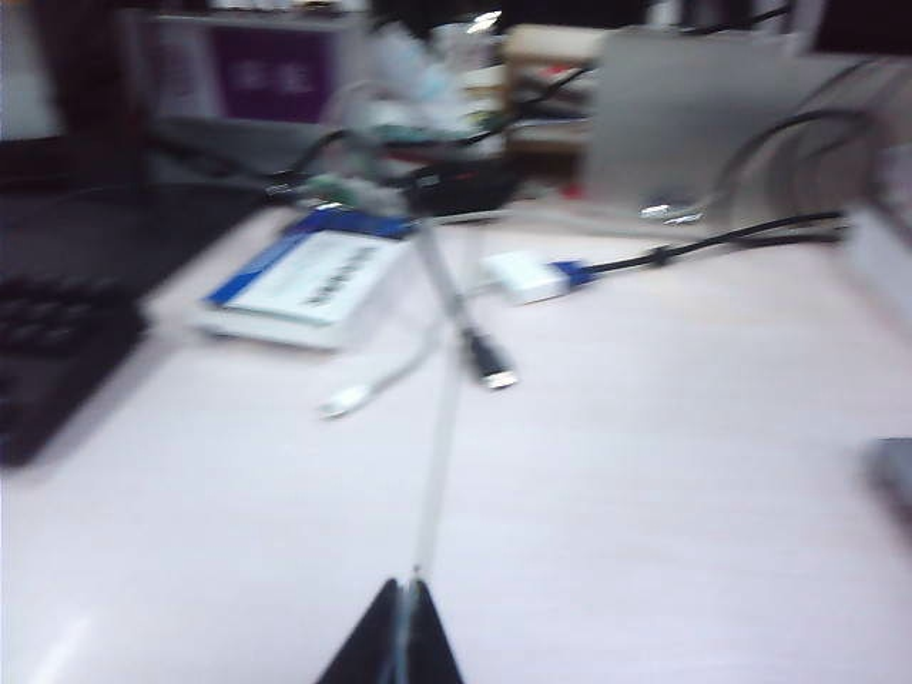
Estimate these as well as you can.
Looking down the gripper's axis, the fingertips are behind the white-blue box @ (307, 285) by 344 millimetres.
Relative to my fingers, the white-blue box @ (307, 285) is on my left.
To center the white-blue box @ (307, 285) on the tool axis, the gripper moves 105 millimetres to the left and 102 millimetres down.
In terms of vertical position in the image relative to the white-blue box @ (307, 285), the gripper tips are further down.
